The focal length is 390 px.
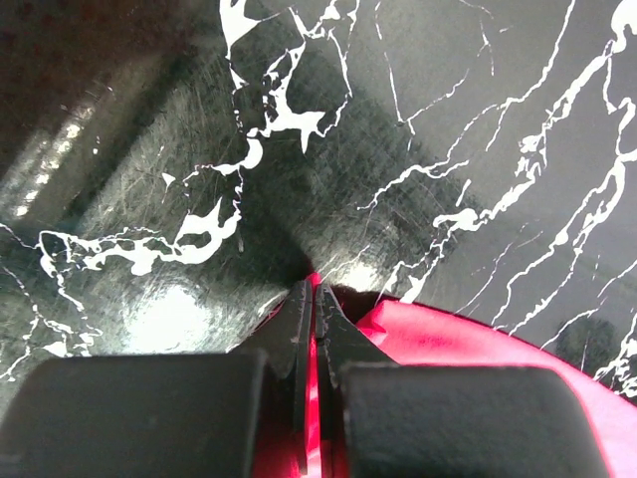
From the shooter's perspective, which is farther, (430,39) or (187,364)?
(430,39)

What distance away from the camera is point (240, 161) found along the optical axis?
0.428 ft

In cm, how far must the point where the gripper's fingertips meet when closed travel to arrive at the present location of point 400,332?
4.8

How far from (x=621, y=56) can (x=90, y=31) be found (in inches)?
7.52

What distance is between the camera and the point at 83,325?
137 mm

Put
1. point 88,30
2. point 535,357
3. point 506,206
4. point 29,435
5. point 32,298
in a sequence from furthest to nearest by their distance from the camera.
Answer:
point 535,357
point 506,206
point 32,298
point 88,30
point 29,435

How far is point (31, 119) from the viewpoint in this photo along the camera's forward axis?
110mm

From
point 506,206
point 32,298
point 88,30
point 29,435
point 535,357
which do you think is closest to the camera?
point 29,435

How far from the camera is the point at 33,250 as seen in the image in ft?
0.41

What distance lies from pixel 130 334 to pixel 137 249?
0.03 meters

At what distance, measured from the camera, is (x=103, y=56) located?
0.11 m

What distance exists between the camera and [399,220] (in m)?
0.15

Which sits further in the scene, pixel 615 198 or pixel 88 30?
pixel 615 198

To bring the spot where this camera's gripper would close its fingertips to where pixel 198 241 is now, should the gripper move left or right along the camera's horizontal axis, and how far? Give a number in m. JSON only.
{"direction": "left", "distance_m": 0.041}

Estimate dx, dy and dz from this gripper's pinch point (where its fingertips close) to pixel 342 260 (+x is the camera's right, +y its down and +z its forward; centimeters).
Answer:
(1.1, -1.2, 0.6)

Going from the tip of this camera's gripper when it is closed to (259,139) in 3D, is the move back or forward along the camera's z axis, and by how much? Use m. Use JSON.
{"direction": "back", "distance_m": 0.020}

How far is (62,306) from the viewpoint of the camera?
133 mm

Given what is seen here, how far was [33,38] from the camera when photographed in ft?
0.34

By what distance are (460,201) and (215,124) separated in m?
0.10

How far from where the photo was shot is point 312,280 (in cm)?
15.3

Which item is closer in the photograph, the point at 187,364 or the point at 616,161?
the point at 187,364

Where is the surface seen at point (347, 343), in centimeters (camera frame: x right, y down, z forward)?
(0.6, 2.3, 9.0)

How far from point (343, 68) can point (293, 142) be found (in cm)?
3.0

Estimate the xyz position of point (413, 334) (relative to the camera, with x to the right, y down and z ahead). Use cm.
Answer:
(4.2, 4.1, 17.4)

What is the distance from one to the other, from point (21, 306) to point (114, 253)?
0.04 meters

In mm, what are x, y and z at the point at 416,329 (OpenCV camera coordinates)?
(43, 39, 174)
